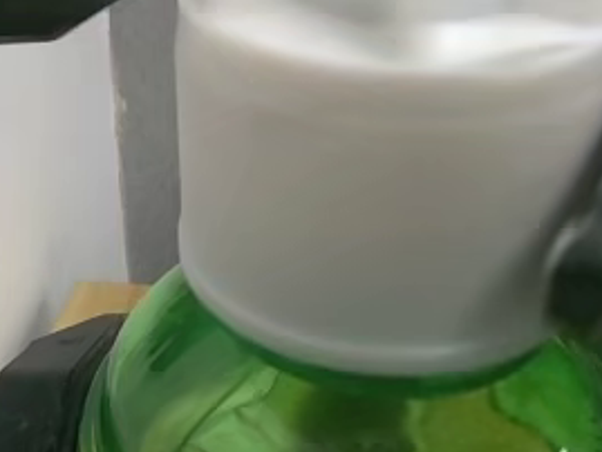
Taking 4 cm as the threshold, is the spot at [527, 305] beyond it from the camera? Yes.
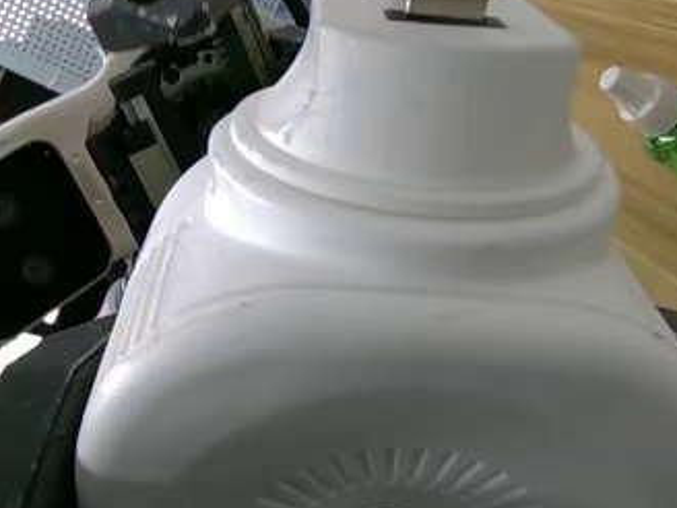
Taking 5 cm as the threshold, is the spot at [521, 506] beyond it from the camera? Yes.
